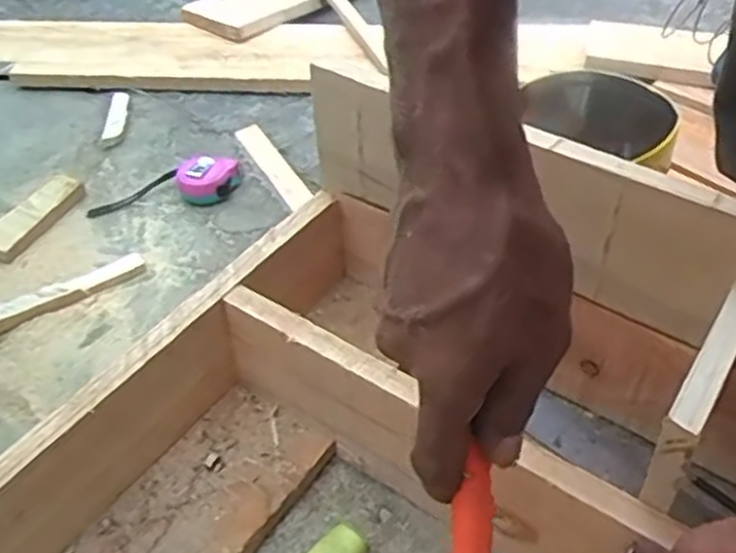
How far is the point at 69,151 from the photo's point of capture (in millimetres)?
880

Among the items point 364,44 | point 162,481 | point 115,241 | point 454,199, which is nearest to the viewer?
point 454,199

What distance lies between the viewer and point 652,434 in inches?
23.14

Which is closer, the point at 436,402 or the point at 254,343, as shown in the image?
the point at 436,402

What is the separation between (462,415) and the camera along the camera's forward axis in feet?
1.001

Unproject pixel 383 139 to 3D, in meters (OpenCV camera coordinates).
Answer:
(0.012, -0.103, 0.570)

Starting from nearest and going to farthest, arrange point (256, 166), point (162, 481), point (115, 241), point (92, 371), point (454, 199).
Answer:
1. point (454, 199)
2. point (162, 481)
3. point (92, 371)
4. point (115, 241)
5. point (256, 166)

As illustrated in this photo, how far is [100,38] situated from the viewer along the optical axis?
102.3cm

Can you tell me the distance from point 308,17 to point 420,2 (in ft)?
2.735

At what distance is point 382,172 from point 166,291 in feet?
0.867

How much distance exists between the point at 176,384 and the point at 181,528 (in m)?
0.098

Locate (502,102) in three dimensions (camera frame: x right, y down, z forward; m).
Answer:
(0.048, -0.062, 0.269)

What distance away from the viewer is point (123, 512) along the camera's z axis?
54.9 centimetres

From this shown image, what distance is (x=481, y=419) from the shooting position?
31.1 centimetres

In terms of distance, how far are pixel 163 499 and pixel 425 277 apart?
13.84 inches

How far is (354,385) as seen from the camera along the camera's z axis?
521mm

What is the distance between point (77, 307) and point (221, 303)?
0.713ft

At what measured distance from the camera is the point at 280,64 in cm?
97.8

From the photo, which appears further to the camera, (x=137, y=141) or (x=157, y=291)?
(x=137, y=141)

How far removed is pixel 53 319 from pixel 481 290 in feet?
1.741

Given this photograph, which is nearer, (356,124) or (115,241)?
(356,124)

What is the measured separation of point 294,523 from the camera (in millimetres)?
565

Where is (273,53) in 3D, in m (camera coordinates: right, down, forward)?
(-0.121, -0.288, 0.990)
